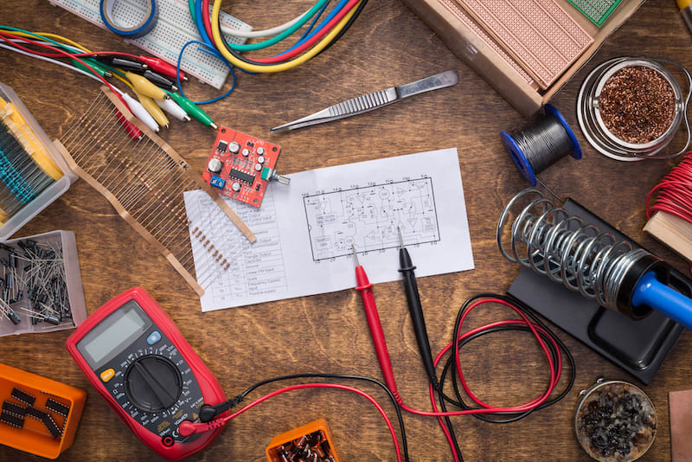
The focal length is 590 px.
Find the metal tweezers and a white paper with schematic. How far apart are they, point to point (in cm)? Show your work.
Metal tweezers: at (372, 100), depth: about 44.8 cm
White paper with schematic: at (336, 226), depth: about 45.7 cm
Difference in the image plane: about 9.9 cm
Depth difference = 45.7 - 44.8 = 0.9 cm
Distance = sqrt(difference in the image plane^2 + depth difference^2) = sqrt(9.9^2 + 0.9^2) = 9.9 cm
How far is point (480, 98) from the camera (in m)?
0.453
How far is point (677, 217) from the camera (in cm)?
43.1
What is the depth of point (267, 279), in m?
0.456
